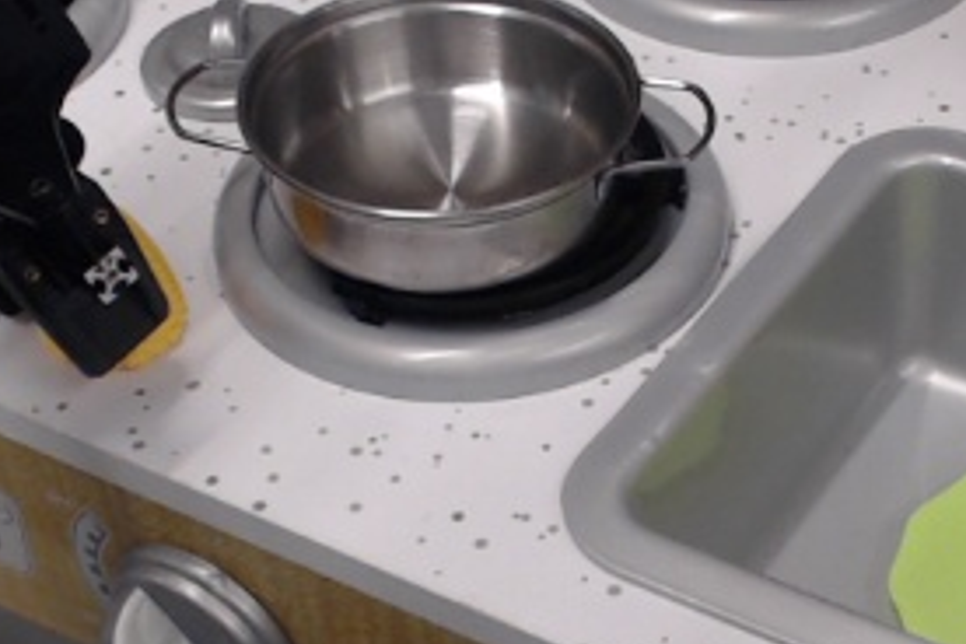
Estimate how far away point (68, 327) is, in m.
0.48
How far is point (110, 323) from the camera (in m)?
0.50
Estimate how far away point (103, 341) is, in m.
0.50
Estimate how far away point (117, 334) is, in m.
0.50
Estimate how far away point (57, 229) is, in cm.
46.8
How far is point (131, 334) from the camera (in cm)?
50.6
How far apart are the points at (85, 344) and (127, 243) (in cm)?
2.6
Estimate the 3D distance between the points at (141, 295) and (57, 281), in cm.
3.2
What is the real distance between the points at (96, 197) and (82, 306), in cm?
2.5
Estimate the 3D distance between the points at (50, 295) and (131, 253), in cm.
2.1
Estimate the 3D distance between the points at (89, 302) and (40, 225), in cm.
2.3
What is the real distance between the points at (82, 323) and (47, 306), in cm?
1.0
